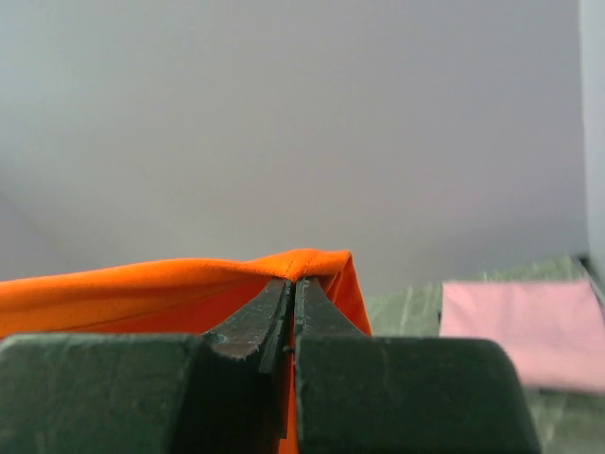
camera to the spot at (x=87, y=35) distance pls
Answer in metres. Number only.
0.636
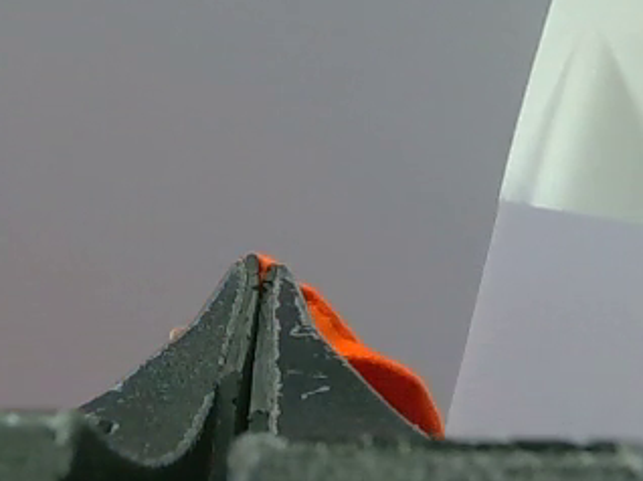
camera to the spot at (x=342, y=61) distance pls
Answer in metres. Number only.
0.866
